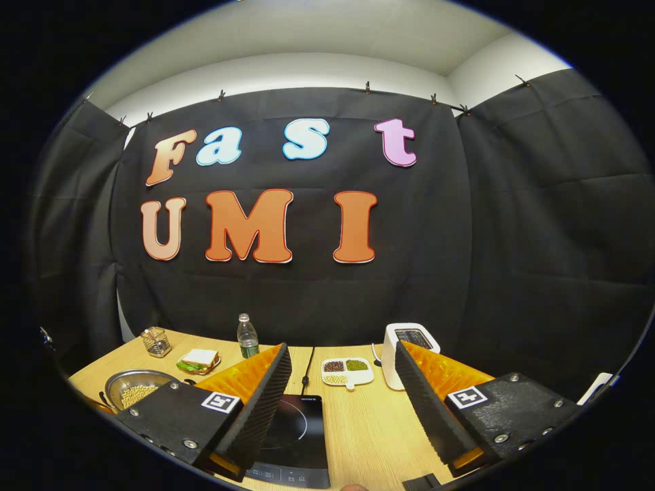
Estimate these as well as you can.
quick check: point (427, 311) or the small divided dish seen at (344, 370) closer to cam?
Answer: the small divided dish seen at (344, 370)
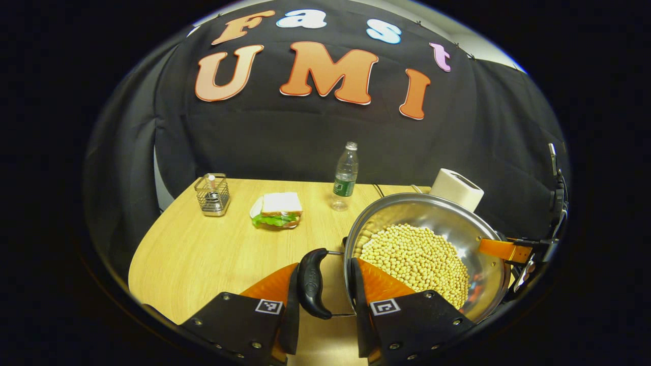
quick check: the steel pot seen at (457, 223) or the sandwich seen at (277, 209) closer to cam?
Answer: the steel pot
